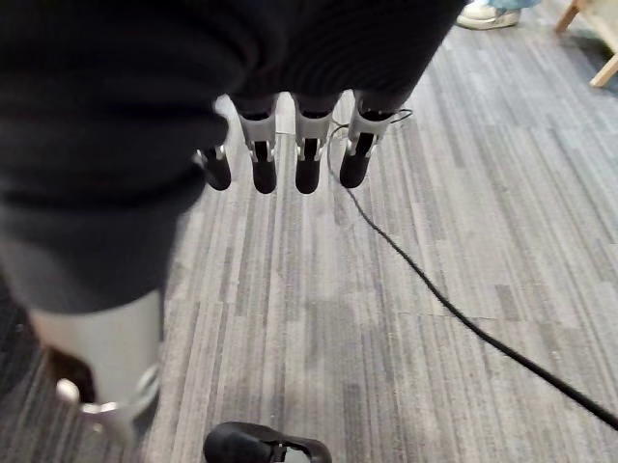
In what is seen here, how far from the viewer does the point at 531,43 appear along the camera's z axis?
111.9 centimetres

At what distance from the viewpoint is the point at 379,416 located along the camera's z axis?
50.4 cm

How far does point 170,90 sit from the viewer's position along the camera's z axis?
2.15 inches

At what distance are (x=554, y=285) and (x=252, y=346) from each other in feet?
2.06

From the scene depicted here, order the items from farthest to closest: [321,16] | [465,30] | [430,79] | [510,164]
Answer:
[465,30]
[430,79]
[510,164]
[321,16]

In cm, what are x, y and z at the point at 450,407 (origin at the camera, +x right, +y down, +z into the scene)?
(25.0, 26.8, 51.3)

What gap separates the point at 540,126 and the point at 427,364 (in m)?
0.82

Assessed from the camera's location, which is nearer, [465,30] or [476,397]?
[476,397]

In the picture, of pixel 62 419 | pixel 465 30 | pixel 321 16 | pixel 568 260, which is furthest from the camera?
pixel 465 30

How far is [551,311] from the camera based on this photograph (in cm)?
60.0

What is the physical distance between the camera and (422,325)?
0.58 m

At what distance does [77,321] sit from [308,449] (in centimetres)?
43.6

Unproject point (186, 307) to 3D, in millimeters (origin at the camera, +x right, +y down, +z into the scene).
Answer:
(-220, 111, 576)

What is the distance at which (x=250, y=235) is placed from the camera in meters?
0.66

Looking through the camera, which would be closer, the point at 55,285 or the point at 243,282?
the point at 55,285

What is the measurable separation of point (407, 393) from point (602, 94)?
120.9 cm

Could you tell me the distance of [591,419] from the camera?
1.657ft

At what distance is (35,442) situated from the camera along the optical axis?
45.3 cm

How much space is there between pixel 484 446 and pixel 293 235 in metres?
0.50

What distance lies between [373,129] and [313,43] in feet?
0.22

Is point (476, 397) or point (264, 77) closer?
point (264, 77)

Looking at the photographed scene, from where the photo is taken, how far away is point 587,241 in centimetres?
69.1

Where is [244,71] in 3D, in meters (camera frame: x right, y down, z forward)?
(-0.012, -0.038, 0.065)
